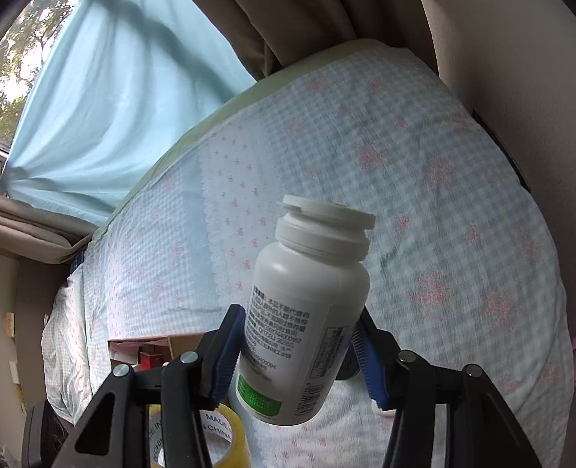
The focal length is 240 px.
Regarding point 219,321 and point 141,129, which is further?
point 141,129

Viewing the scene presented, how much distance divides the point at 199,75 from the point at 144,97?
0.212m

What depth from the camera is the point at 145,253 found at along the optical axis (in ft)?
1.872

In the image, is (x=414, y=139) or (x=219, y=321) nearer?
(x=414, y=139)

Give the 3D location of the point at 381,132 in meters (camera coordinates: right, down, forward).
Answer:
(0.144, -0.161, 0.334)

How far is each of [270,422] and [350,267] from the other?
3.17 inches

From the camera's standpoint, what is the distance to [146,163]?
91.1cm

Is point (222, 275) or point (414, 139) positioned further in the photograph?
point (222, 275)

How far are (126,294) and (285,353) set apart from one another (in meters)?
0.714

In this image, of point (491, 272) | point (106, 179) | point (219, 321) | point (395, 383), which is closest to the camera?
point (395, 383)

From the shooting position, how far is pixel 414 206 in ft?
0.929

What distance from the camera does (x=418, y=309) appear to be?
9.93 inches

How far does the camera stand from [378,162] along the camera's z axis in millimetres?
324

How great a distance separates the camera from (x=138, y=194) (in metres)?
0.671

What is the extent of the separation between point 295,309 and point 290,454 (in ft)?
1.243

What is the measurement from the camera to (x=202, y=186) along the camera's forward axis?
506 millimetres

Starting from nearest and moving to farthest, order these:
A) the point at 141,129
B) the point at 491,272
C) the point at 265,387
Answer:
the point at 265,387 → the point at 491,272 → the point at 141,129

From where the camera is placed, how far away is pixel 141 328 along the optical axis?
514mm

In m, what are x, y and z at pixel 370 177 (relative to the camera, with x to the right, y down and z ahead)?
(0.117, -0.083, 0.326)

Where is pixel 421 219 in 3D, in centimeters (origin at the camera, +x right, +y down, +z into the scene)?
(17.0, -2.1, 27.5)

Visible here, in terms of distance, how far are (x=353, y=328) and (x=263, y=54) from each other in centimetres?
65.7

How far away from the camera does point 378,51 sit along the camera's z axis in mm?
383

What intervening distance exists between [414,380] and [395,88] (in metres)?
0.445
